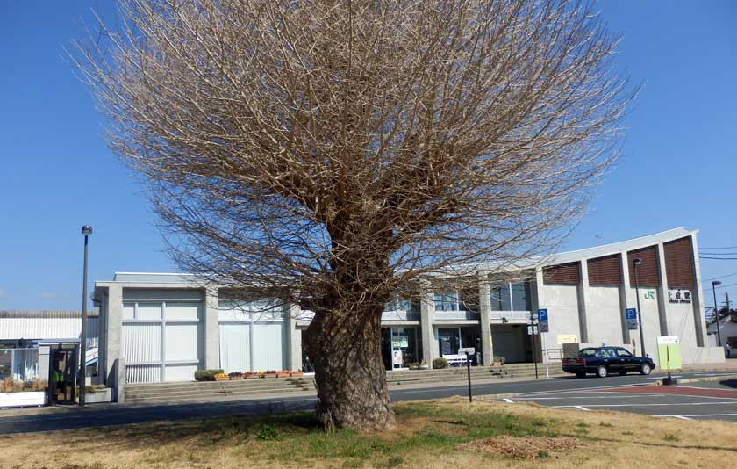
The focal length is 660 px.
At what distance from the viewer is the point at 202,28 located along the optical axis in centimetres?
922

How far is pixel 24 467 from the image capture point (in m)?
8.86

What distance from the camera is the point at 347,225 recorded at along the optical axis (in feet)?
32.7

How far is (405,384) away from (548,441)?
21001 millimetres

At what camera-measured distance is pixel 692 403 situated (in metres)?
15.8

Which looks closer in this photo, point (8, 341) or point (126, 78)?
point (126, 78)

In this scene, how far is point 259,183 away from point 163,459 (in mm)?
4099

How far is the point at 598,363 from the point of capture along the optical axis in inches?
1181

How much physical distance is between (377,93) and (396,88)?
334mm

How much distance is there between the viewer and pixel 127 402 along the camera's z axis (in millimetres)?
24000

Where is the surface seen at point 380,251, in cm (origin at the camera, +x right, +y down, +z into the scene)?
(18, 26, 986)

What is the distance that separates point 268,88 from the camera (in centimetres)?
930

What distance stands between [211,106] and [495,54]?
4137mm

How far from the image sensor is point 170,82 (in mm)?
9602

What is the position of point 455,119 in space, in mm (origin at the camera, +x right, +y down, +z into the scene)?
(1241, -1641, 9391)

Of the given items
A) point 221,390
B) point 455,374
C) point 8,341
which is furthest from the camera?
point 8,341

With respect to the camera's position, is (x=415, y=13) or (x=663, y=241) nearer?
(x=415, y=13)

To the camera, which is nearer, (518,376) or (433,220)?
(433,220)

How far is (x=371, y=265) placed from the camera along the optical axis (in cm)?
992

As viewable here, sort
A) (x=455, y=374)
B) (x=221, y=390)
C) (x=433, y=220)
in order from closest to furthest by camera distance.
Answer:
(x=433, y=220), (x=221, y=390), (x=455, y=374)

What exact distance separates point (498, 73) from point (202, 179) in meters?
4.87

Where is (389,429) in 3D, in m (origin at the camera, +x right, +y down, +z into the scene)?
(0.33, 3.09, 10.52)

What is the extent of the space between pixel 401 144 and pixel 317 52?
69.4 inches
